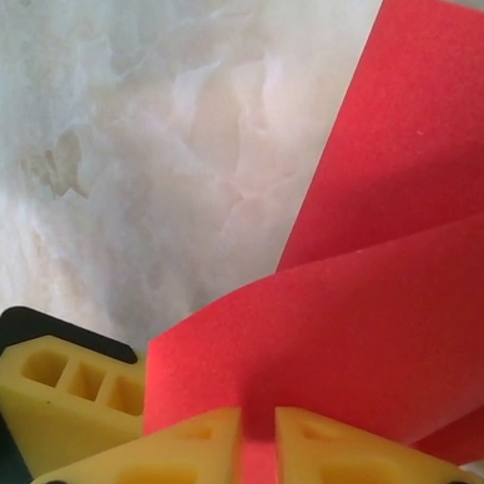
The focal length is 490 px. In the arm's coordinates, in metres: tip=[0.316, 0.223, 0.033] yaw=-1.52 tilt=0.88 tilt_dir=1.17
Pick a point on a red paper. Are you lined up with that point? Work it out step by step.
Red paper: pixel (469, 252)
Spot straight below the gripper: (260, 430)
Gap right in the image ~ 0.035 m
Gap up in the image ~ 0.036 m
Image right, in the arm's axes = (cos(yaw), sin(yaw)) = (cos(-1.52), sin(-1.52)) = (0.051, -0.999)
Image up, in the arm's axes = (-sin(yaw), cos(yaw)) = (0.999, 0.051)
Move = gap right * image right + gap up * image up = 0.035 * (0.051, -0.999) + 0.036 * (0.999, 0.051) = (0.038, -0.033) m
Target = tip + move = (0.316, 0.223) + (0.038, -0.033) = (0.354, 0.190) m
Length of the move = sqrt(0.038**2 + (-0.033)**2) = 0.050 m
Lined up (within 0.02 m)? 0.050 >= 0.02, so no
